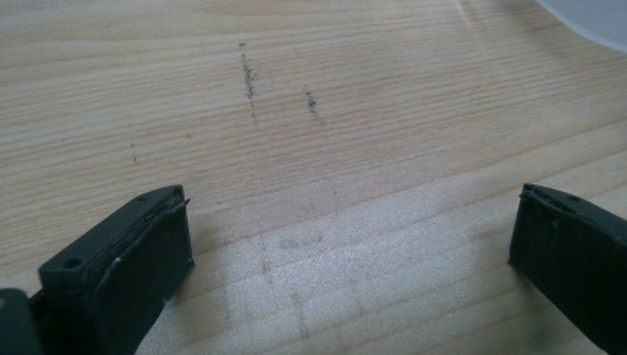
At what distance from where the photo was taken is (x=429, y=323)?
0.088m

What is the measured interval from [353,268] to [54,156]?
108 mm

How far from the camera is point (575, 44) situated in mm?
135

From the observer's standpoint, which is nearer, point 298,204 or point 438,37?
point 298,204

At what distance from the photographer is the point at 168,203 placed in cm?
7.7

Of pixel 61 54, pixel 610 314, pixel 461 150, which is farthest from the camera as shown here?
pixel 61 54

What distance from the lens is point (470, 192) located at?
0.105m

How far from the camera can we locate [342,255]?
97mm

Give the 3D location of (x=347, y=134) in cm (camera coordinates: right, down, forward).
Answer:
(1.2, -1.5, 11.6)

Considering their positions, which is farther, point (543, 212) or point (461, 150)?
point (461, 150)

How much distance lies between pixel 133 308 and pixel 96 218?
2.08 inches

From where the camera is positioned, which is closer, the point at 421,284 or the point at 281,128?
the point at 421,284

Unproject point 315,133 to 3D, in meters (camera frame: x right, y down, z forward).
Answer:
(0.001, -0.015, 0.116)

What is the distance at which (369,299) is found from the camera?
91 millimetres

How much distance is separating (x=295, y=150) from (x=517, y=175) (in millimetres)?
74

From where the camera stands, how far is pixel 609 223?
0.209 ft

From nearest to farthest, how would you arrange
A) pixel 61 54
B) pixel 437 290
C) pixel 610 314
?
pixel 610 314 < pixel 437 290 < pixel 61 54

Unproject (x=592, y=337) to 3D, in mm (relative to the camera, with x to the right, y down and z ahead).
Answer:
(56, 32, 66)

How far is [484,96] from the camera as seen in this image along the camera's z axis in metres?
0.123

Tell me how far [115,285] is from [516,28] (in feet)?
0.549

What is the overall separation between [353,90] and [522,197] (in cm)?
6.9

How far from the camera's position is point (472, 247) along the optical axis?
0.097 metres

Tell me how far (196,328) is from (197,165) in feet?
0.166
